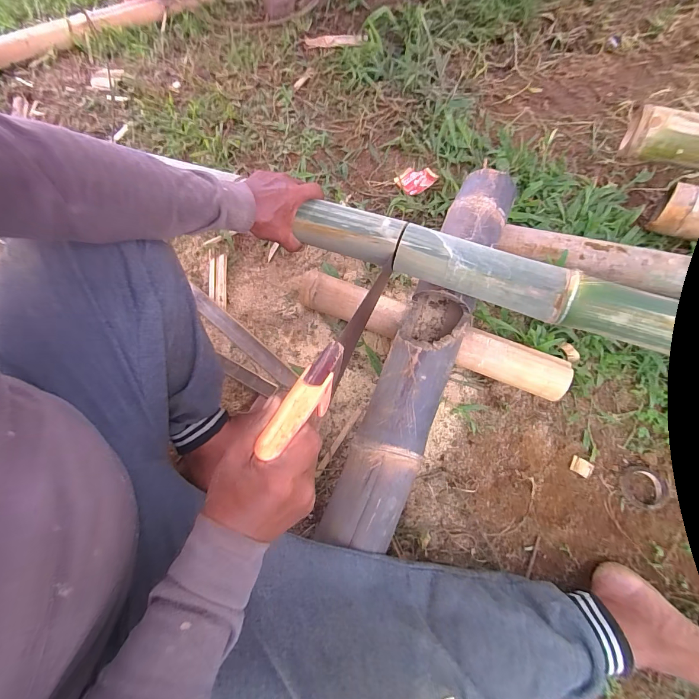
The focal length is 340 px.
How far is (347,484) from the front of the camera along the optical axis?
455 mm

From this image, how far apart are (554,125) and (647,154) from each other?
0.260 meters

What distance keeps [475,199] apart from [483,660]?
24.35 inches

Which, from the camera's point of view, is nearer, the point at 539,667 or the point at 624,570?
the point at 539,667

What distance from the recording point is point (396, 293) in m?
0.708

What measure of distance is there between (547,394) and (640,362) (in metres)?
0.188

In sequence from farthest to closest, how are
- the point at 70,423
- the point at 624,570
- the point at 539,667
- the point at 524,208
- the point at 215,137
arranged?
the point at 215,137
the point at 524,208
the point at 624,570
the point at 539,667
the point at 70,423

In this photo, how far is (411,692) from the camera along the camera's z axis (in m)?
0.327

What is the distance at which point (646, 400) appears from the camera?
1.891 feet

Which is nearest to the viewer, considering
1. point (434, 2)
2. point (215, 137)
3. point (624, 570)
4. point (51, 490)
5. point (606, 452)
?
point (51, 490)

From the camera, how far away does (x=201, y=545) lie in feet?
0.855

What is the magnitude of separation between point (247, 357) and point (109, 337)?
11.51 inches

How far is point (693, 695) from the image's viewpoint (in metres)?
0.459

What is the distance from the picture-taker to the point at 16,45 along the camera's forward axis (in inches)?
37.95

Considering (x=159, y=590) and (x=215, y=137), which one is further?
(x=215, y=137)

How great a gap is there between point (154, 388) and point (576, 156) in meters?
0.998

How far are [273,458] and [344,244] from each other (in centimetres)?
32.9

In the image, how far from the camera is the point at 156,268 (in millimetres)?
421

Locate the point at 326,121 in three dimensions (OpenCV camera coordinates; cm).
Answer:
(-5.9, -57.5, 85.5)

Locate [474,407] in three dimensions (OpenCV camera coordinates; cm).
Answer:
(22.3, 10.3, 60.3)

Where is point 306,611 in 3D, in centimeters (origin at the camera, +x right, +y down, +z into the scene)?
(-4.4, 27.0, 34.8)

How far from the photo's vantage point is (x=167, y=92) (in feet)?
2.997

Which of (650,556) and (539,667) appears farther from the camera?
(650,556)
